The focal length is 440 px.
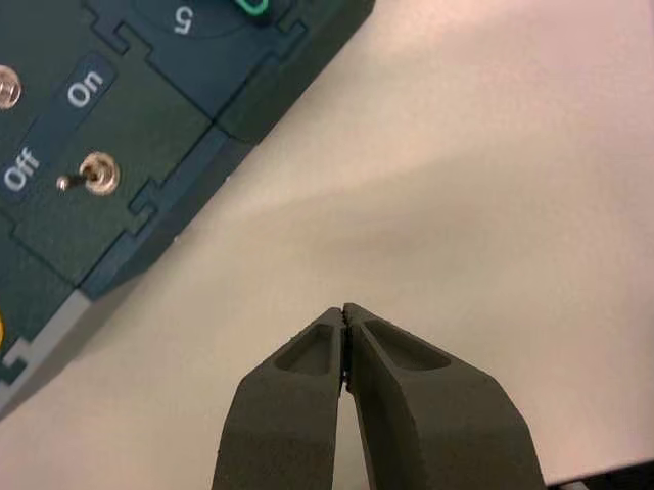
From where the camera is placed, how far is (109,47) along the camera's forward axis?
0.176 meters

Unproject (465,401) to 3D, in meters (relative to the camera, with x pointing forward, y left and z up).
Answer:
(0.076, -0.024, -0.027)

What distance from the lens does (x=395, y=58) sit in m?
0.261

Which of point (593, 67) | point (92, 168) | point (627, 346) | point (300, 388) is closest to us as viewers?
point (300, 388)

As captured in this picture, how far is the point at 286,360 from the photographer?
93 millimetres

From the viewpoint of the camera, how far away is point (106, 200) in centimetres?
18.8

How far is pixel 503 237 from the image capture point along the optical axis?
0.282 m

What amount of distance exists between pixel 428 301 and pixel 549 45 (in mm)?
174

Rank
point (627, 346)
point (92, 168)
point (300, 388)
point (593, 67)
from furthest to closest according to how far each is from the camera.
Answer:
1. point (627, 346)
2. point (593, 67)
3. point (92, 168)
4. point (300, 388)

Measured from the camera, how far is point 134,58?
0.581ft

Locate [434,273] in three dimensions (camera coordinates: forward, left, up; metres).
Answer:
(0.287, -0.070, -0.018)

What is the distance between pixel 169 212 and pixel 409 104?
0.159m

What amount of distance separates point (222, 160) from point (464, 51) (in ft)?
0.534

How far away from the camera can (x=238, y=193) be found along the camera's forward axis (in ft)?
0.904

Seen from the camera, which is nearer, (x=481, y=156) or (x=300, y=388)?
(x=300, y=388)

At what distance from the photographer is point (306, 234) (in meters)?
0.281

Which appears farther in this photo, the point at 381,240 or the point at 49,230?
the point at 381,240

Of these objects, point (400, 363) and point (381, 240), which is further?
point (381, 240)

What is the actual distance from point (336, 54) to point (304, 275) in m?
0.139

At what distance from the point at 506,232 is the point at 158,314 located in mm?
236

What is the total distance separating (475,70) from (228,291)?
8.21 inches

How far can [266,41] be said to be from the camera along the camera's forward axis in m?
0.177

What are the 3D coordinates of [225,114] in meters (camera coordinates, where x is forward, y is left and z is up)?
(0.182, 0.043, 0.055)
